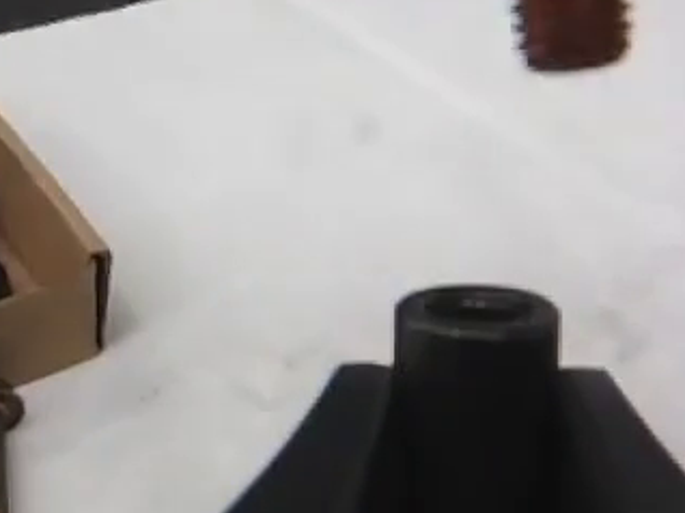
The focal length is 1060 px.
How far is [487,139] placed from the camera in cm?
48.7

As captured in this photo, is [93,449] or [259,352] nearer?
[93,449]

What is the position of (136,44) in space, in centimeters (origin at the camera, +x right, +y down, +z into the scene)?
(-10.0, -10.4, 52.6)

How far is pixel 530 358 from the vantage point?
0.335 ft

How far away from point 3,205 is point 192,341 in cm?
8.7

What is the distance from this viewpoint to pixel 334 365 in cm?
36.5

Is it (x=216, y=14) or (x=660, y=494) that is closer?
(x=660, y=494)

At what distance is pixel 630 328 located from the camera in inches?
15.35

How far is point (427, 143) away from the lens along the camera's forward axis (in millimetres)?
479

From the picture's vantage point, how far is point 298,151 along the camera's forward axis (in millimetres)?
464

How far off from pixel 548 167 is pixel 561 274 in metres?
0.077

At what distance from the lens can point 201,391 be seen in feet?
1.152

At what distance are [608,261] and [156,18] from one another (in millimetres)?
270

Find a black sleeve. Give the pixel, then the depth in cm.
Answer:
(474, 496), 10.4 cm

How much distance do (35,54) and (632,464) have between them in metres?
0.464

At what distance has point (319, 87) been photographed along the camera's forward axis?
1.675 feet

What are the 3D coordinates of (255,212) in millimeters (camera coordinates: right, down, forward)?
(-34, -18, 428)

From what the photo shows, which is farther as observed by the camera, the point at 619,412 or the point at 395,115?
the point at 395,115
